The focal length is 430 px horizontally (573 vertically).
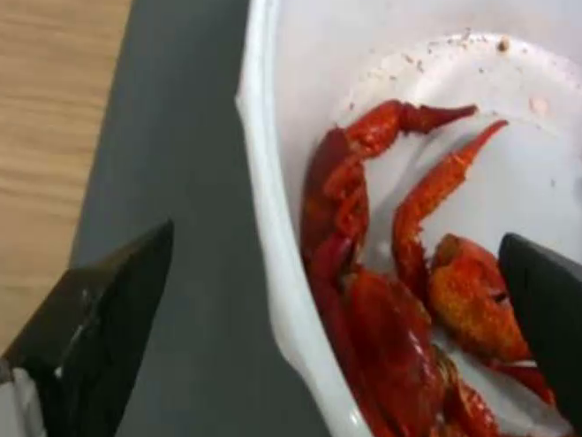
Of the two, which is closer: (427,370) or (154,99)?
(427,370)

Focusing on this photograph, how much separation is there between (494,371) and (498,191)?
6.7cm

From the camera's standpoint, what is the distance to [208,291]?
18.9cm

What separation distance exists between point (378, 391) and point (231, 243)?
84 mm

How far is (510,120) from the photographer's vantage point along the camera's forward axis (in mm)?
208

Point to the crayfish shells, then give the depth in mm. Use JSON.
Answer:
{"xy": [391, 335], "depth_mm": 150}

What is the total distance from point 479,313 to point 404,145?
7.2 centimetres

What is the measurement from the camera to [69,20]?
23.9cm

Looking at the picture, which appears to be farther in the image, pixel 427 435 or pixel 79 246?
pixel 79 246

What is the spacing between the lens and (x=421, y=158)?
203 mm

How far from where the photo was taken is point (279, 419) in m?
0.172

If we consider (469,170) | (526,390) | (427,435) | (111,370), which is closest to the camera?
(111,370)

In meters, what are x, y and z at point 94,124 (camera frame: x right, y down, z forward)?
(-0.097, -0.035, 0.217)

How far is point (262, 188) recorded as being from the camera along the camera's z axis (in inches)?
4.44

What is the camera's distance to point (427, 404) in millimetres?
144

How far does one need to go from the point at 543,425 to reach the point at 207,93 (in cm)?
19.1

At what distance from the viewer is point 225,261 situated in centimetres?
19.4

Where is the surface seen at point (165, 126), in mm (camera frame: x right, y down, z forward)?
(-62, -34, 217)
